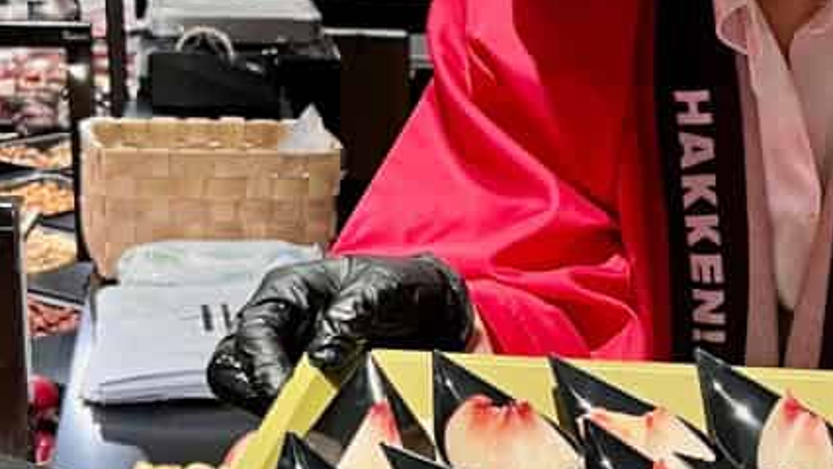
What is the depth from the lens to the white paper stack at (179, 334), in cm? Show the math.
Edge pixels: (94, 297), (247, 297)
Physical size across the view ≈ 22.1 cm
Apparent size = 247 − 94 = 153 px
Focal length ≈ 1840 px
Depth = focal length × physical size ÷ apparent size = 1840 × 22.1 ÷ 153 = 265.8 cm
